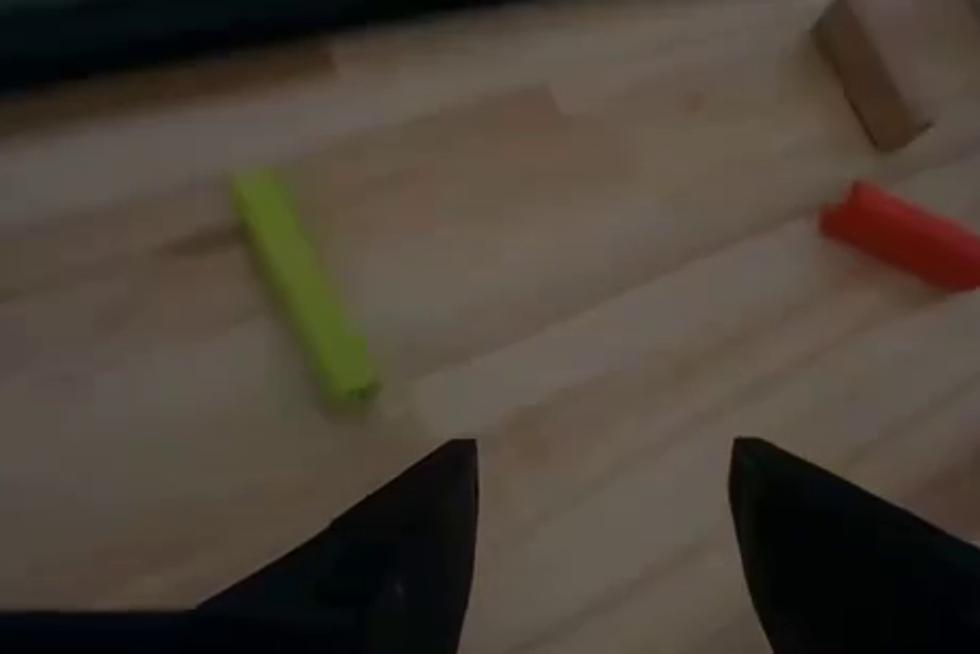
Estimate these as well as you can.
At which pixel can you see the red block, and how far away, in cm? (915, 235), 28.1 cm
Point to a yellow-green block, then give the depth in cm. (305, 288), 19.9 cm
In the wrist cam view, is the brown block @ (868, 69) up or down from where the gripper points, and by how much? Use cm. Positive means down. -7.0
